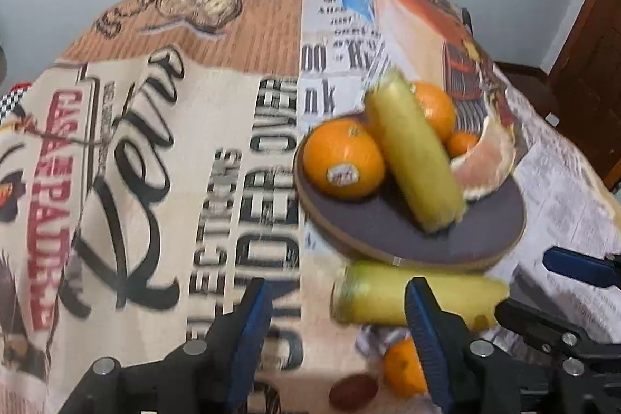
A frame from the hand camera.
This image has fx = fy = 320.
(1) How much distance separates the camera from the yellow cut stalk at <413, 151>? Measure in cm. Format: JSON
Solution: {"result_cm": 20.7}
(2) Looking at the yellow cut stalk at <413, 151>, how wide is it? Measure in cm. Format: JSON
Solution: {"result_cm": 3.8}
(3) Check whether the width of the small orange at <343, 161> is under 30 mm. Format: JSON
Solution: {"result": false}
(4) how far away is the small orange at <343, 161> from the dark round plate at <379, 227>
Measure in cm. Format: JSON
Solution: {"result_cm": 5.4}
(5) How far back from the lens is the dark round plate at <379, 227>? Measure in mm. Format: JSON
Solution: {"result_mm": 228}
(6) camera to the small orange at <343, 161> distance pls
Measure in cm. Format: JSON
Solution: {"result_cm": 21.5}
